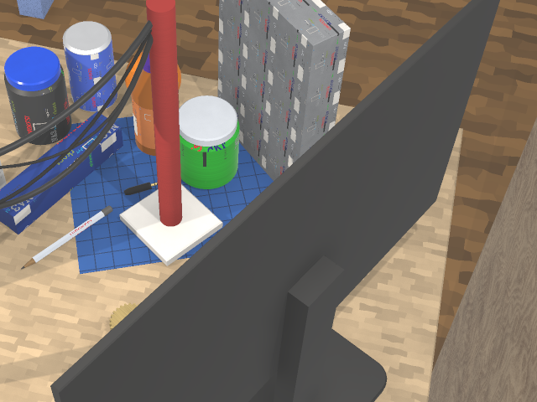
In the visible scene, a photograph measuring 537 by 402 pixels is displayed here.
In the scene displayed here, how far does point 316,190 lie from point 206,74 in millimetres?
1824

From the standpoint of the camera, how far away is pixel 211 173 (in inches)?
50.49

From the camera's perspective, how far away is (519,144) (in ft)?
8.19

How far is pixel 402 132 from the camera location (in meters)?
0.91

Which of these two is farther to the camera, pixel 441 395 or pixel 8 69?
pixel 441 395

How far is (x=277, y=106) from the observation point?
3.991 ft

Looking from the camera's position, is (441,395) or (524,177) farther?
(441,395)

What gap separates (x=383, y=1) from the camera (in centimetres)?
280.7

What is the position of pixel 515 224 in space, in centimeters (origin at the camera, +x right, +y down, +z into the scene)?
(35.2, 3.3, 136.7)

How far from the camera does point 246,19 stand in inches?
46.45

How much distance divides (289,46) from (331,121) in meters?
0.14

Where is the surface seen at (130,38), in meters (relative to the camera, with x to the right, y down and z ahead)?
(-0.383, -0.452, 2.659)

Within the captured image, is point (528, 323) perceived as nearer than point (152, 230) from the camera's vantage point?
Yes

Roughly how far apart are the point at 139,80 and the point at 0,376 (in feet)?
1.35

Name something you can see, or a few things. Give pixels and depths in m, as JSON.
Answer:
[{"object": "plug", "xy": [139, 188], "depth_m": 1.299}, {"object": "box", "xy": [281, 74], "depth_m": 1.168}]

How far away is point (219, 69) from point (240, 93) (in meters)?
0.05

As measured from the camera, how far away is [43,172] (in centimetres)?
101.0

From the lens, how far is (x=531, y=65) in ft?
8.78
